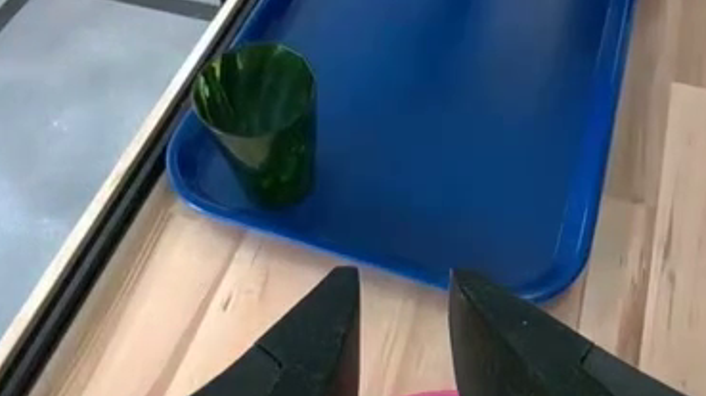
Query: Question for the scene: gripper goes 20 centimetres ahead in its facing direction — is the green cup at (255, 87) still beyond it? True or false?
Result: true
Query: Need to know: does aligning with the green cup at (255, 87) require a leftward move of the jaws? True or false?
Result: true
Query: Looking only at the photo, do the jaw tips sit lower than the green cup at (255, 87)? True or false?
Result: true
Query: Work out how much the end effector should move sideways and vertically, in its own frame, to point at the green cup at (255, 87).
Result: left 8.9 centimetres; down 3.4 centimetres
